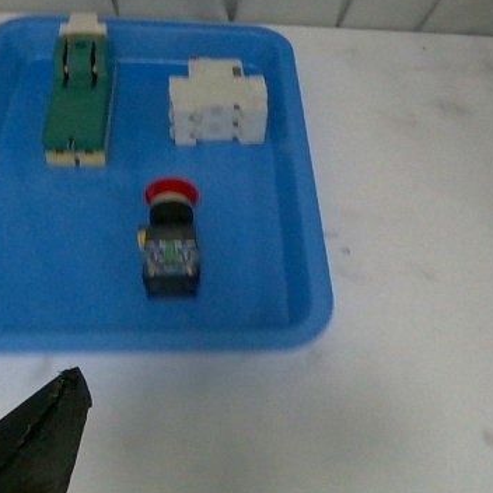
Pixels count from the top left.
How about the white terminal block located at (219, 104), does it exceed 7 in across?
Nope.
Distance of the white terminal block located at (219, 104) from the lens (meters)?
0.428 m.
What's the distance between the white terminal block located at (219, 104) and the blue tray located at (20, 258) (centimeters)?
18.4 cm.
